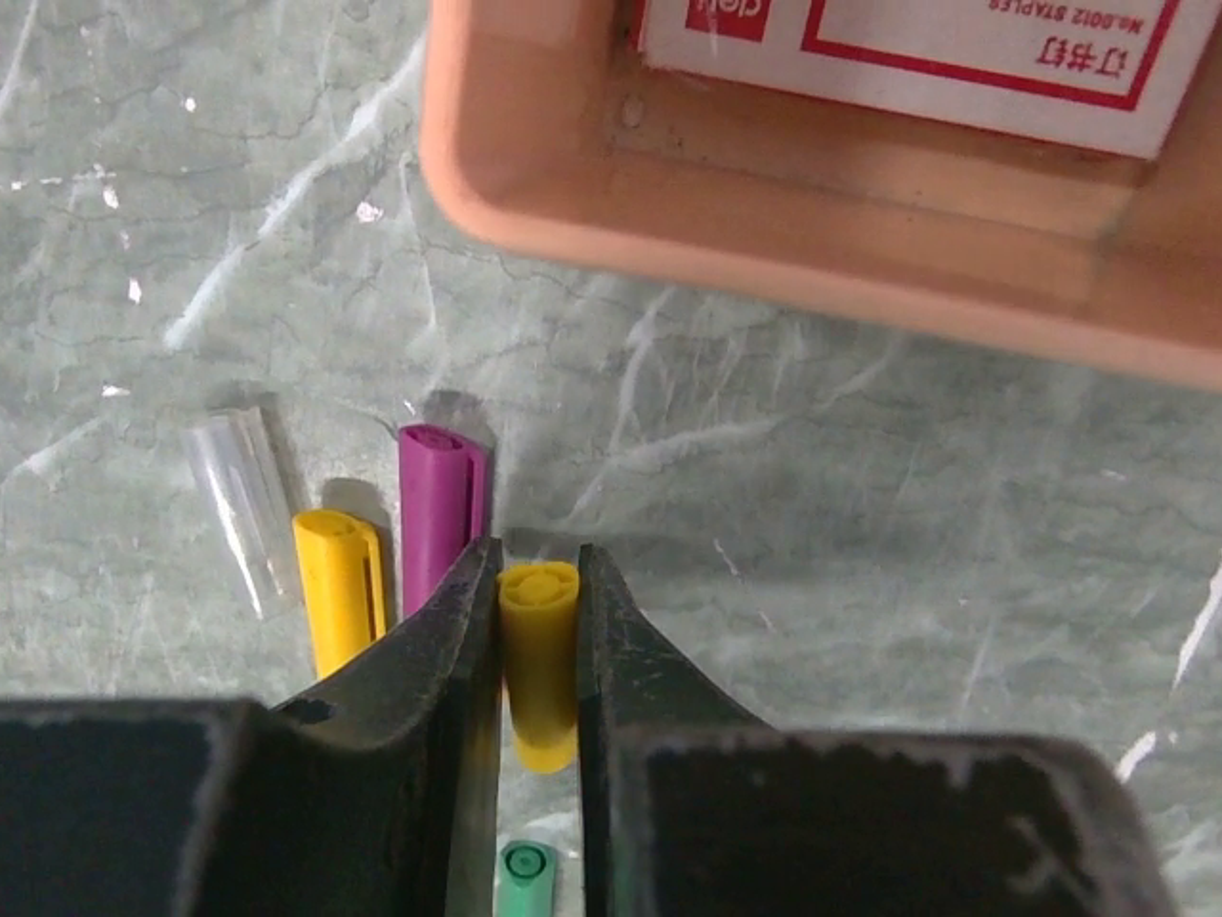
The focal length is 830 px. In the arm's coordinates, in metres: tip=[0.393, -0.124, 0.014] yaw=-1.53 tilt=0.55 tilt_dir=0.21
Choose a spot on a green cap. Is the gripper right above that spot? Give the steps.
Green cap: pixel (527, 864)
Spot straight below the gripper: (550, 560)
Gap right in the picture ~ -0.007 m
Gap up in the picture ~ -0.078 m
Picture right, in the arm's axes = (cos(yaw), sin(yaw)) = (cos(-1.53), sin(-1.53)) = (0.041, -0.999)
Picture up, in the arm's axes = (-sin(yaw), cos(yaw)) = (0.999, 0.041)
Move = gap right * picture right + gap up * picture up = -0.007 * (0.041, -0.999) + (-0.078) * (0.999, 0.041) = (-0.078, 0.004) m
Goal = tip + move = (0.393, -0.124) + (-0.078, 0.004) = (0.315, -0.120) m
Distance to move = sqrt((-0.078)**2 + 0.004**2) = 0.078 m
Lined up (within 0.02 m)? 0.078 >= 0.02, so no
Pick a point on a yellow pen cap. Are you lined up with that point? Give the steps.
Yellow pen cap: pixel (537, 587)
Spot straight below the gripper: (550, 560)
Gap right in the picture ~ 0.002 m
Gap up in the picture ~ 0.009 m, ignoring height (the point only appears below the landing spot because of the viewpoint)
Picture right, in the arm's axes = (cos(yaw), sin(yaw)) = (cos(-1.53), sin(-1.53)) = (0.041, -0.999)
Picture up, in the arm's axes = (-sin(yaw), cos(yaw)) = (0.999, 0.041)
Move = gap right * picture right + gap up * picture up = 0.002 * (0.041, -0.999) + 0.009 * (0.999, 0.041) = (0.009, -0.002) m
Goal = tip + move = (0.393, -0.124) + (0.009, -0.002) = (0.402, -0.126) m
Distance to move = sqrt(0.009**2 + (-0.002)**2) = 0.009 m
Lined up (within 0.02 m)? 0.009 < 0.02, so yes
